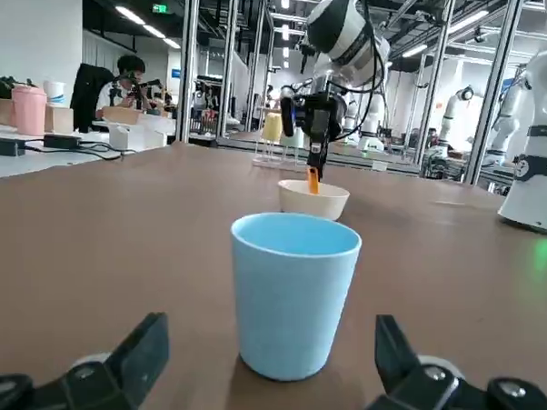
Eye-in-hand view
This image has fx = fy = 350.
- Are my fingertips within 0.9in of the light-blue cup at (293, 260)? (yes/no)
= No
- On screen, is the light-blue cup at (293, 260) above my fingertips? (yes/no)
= Yes
